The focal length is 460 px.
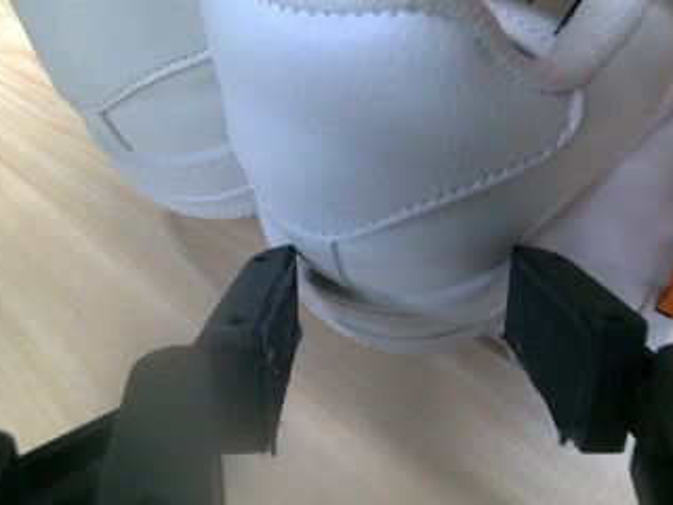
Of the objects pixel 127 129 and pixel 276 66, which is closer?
pixel 276 66

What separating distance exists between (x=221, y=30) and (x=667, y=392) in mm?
80

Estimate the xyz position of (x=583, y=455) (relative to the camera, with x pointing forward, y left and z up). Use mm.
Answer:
(129, -72, -59)

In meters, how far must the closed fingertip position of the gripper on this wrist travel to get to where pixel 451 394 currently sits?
0.05

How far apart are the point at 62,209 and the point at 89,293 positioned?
0.157 feet

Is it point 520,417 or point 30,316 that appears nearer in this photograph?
point 520,417

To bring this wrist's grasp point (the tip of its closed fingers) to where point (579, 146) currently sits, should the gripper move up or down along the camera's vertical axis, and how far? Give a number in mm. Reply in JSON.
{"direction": "up", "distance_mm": 25}

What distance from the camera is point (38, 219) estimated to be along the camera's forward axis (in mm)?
209

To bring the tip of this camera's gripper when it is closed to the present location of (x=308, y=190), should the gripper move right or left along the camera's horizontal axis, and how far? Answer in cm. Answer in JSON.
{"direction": "left", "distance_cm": 2.0}

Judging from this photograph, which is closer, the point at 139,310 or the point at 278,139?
the point at 278,139

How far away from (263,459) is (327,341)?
4.2 centimetres

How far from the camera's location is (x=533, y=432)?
134 millimetres

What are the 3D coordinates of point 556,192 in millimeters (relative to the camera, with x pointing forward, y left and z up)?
(85, -42, 12)

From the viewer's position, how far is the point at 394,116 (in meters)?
0.07

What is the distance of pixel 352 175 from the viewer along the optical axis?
0.07 m

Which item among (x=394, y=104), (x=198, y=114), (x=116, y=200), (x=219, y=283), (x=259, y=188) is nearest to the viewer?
(x=394, y=104)

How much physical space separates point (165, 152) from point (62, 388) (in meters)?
0.10

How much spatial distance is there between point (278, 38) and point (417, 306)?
0.208 ft

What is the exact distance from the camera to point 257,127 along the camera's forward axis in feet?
0.25

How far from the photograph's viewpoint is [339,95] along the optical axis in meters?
0.06

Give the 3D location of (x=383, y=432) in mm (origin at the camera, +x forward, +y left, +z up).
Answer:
(143, -15, -57)

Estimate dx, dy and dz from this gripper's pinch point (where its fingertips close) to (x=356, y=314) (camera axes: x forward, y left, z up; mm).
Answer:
(4, 10, -9)

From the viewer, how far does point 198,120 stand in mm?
134

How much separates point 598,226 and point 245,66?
0.13 meters

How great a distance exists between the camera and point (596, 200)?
15.2 cm

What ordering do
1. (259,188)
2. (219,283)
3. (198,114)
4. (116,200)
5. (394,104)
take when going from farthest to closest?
(116,200)
(219,283)
(198,114)
(259,188)
(394,104)

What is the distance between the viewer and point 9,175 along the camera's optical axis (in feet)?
0.74
